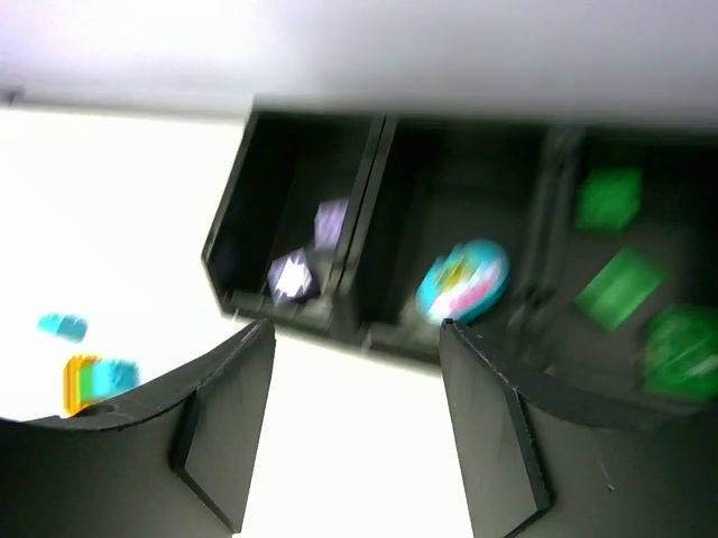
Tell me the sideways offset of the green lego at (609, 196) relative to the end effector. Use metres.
For the green lego at (609, 196): 0.177 m right.

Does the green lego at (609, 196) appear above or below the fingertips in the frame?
The green lego at (609, 196) appears above the fingertips in the frame.

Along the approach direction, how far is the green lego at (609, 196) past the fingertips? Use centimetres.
15.8 cm forward.

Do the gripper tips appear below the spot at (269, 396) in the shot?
No.

